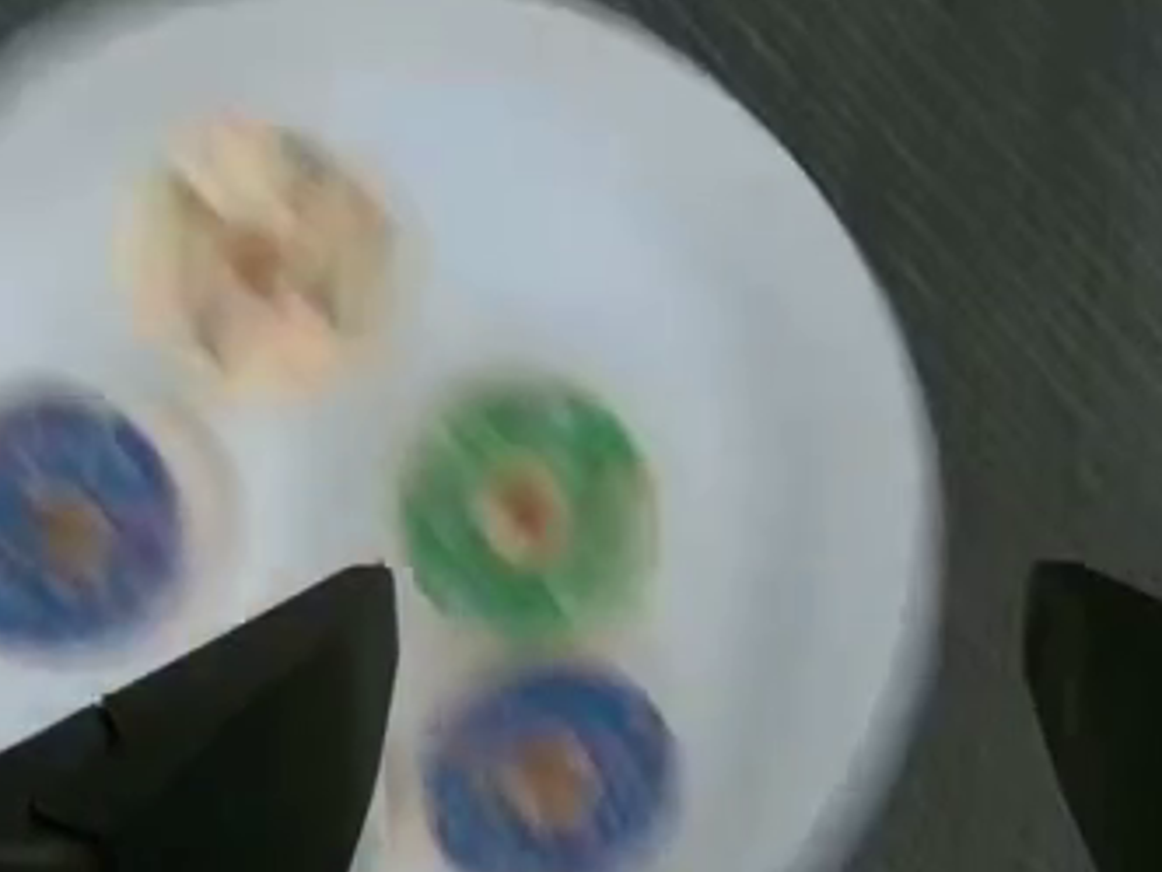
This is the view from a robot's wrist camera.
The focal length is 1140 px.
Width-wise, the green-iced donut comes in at 4.2 centimeters.
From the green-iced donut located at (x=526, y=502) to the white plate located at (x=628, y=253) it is 5.2 centimeters.
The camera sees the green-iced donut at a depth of 19.3 centimeters.
